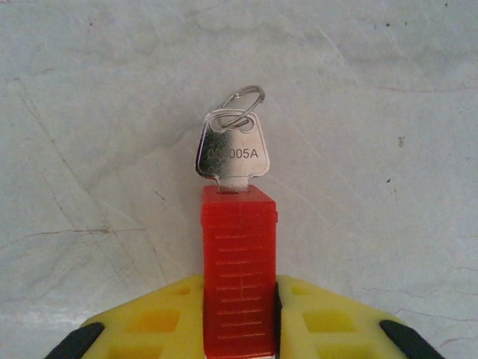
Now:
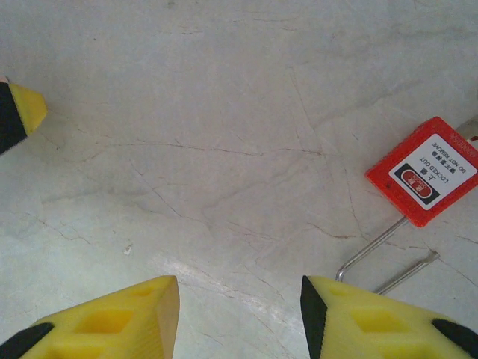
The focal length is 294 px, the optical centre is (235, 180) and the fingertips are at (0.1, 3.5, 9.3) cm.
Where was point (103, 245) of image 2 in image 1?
out of view
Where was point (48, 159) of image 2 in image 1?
out of view
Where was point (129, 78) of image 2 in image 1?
out of view
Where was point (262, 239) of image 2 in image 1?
out of view
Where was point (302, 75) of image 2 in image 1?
[45, 94]
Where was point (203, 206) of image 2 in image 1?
out of view
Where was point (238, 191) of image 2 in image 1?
out of view
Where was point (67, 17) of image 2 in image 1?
out of view
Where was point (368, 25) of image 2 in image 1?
[150, 8]
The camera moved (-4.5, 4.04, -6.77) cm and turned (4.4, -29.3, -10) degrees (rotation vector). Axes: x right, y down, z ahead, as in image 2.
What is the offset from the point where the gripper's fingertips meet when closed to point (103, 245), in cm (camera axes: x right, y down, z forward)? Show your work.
Same point in image 1: out of view, so can't triangulate
Depth: about 23.5 cm
Right of the camera = (x - centre x) * depth / focal length = (103 - 235) * 23.5 / 294 = -10.6 cm
Down from the camera = (y - centre y) * depth / focal length = (245 - 180) * 23.5 / 294 = 5.2 cm
Offset = (right, down, depth) - fingertips = (-10.6, 5.2, 23.5) - (0.1, 3.5, 9.3) = (-10.7, 1.7, 14.2) cm
Between the fingers? no
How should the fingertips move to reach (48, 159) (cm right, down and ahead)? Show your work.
Same point in image 1: out of view, so can't triangulate
Depth: about 25.0 cm
Right of the camera: about -16.1 cm
Down from the camera: about -1.8 cm
Offset = (right, down, depth) - fingertips = (-16.1, -1.8, 25.0) - (0.1, 3.5, 9.3) = (-16.2, -5.3, 15.7) cm
Between the fingers? no
